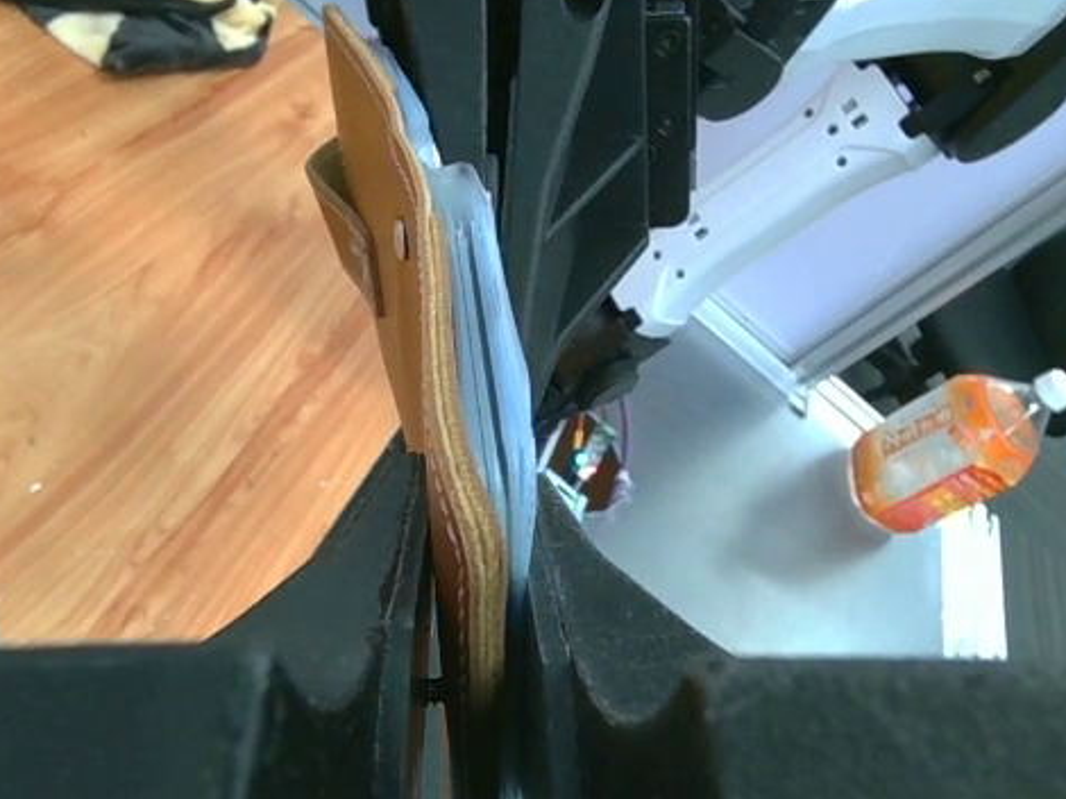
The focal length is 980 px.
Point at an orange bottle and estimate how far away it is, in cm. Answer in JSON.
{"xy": [946, 455], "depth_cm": 83.8}
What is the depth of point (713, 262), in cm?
57.4
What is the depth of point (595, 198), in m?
0.213
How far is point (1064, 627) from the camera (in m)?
2.715
